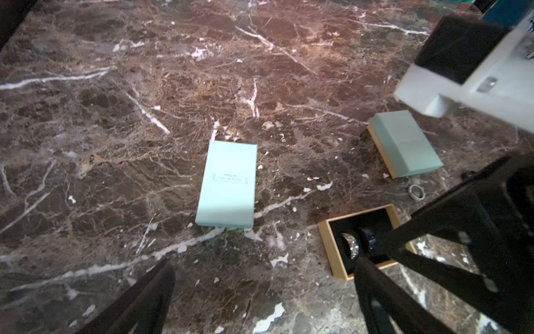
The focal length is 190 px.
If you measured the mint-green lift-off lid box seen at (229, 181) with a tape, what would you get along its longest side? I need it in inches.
3.2in.
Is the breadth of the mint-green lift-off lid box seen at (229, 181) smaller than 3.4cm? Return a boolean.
False
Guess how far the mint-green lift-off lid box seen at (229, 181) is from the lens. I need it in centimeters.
18.2cm.
